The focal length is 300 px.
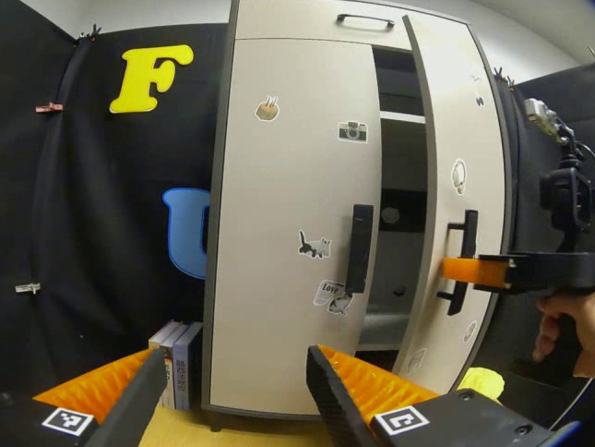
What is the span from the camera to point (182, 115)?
0.857 m

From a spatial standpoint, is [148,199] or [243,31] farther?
[148,199]

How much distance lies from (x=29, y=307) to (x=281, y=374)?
2.963ft

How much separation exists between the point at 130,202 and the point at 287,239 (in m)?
0.667

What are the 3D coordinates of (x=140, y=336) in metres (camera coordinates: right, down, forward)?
(-0.549, 0.483, 0.896)

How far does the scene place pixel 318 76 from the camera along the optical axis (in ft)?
1.486

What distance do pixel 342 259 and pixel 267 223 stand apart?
0.452 ft

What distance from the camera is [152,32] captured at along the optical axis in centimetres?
81.3

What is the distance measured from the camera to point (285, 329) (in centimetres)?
48.0

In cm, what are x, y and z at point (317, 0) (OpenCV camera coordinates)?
(7.6, -51.5, 44.6)

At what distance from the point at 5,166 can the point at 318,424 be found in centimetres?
121.4

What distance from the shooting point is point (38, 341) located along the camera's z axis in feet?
2.260

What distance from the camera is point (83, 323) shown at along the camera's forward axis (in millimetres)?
823

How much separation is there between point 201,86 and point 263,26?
492 millimetres

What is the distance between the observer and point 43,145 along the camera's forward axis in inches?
27.30

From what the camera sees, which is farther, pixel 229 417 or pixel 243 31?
pixel 229 417

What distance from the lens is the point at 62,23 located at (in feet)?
2.002

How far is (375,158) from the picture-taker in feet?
1.507

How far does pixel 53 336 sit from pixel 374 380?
3.948 feet

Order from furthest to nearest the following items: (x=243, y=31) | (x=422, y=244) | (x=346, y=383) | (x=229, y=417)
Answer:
(x=422, y=244)
(x=229, y=417)
(x=243, y=31)
(x=346, y=383)

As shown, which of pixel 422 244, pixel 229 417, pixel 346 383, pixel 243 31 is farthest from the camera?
pixel 422 244

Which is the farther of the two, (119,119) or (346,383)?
(119,119)

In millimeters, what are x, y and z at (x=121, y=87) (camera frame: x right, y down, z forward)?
(-605, -562, 811)
